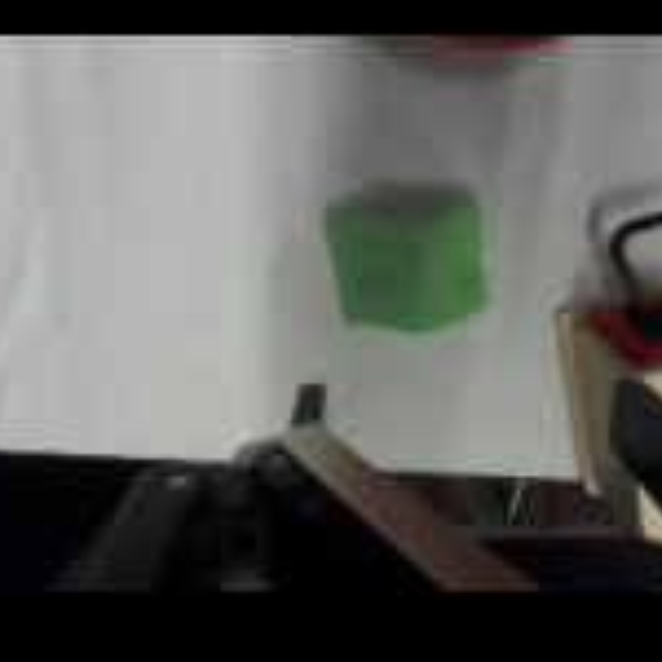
Question: quick q: the block at (403, 258) under 15 centimeters from the cam?
Answer: no

Question: How far from the camera would you say point (86, 147) is? I need it in centimeters.
Answer: It's roughly 34 centimeters from the lens.

Question: Guess how far point (11, 289) is from the lens. I need it in centimeters.
Answer: 38 centimeters, roughly.

Question: Please estimate how far point (302, 275) lies from the block at (403, 258). I need it in centimeters.
Answer: My estimate is 8 centimeters.

Question: Give me the range from the camera to point (302, 275). I need it in centimeters.
Answer: Maybe 37 centimeters.

Question: Looking at this photo, what's the depth of point (174, 236)? I need it in centimeters.
Answer: 36 centimeters, roughly.

Question: Tell me the distance from the viewpoint to point (615, 147). I need it in centimeters.
Answer: Around 32 centimeters.

